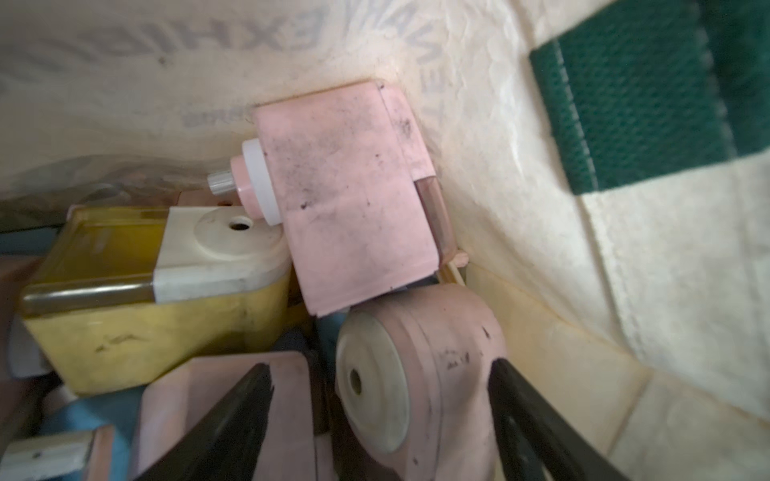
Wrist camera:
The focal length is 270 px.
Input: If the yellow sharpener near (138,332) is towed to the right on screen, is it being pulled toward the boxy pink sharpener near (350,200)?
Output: Yes.
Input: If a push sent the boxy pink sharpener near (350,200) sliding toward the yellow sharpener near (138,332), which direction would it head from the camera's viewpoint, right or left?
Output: Left.
